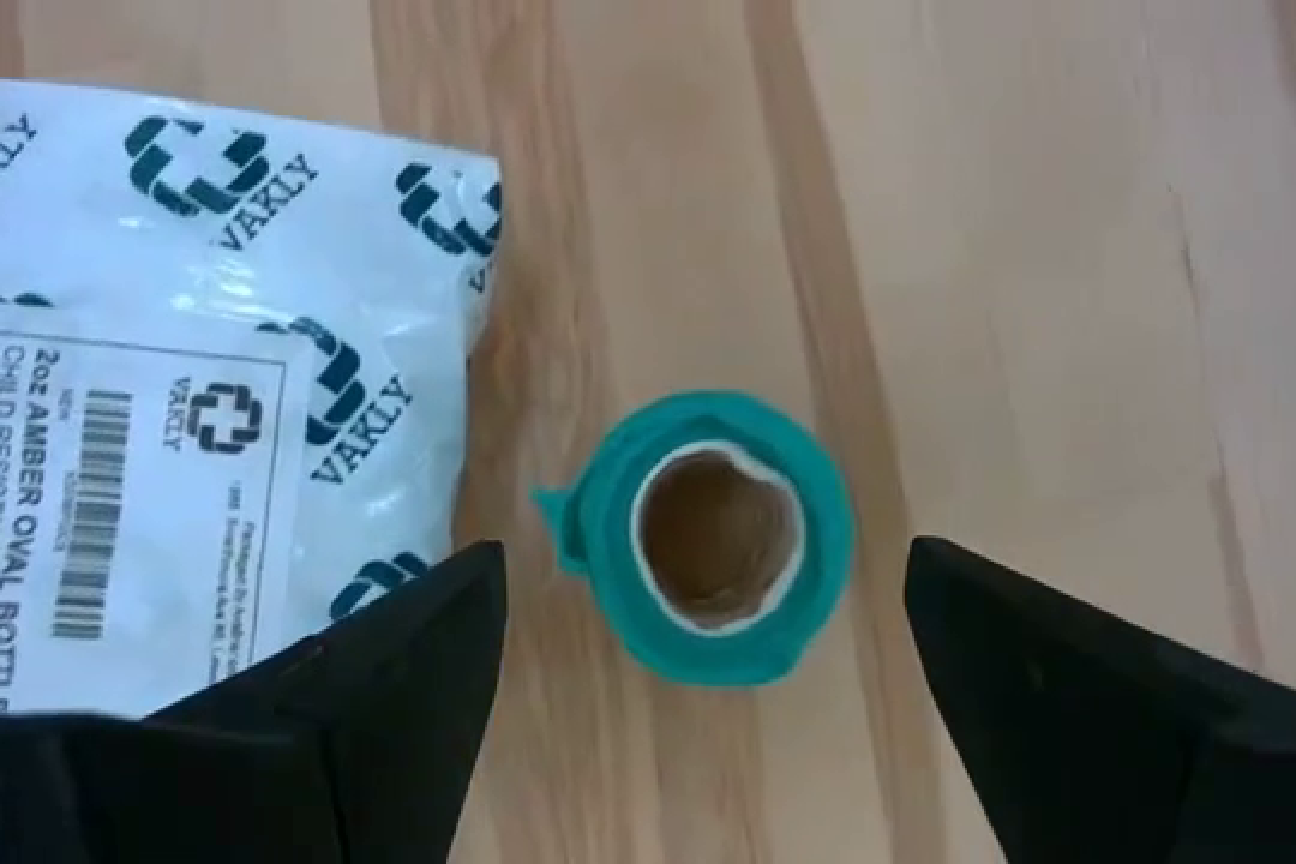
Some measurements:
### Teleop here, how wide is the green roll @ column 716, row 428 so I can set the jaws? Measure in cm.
4.4 centimeters

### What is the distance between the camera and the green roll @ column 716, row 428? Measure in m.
Roughly 0.127 meters from the viewpoint.

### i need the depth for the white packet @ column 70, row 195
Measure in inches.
Looks like 5.4 inches.

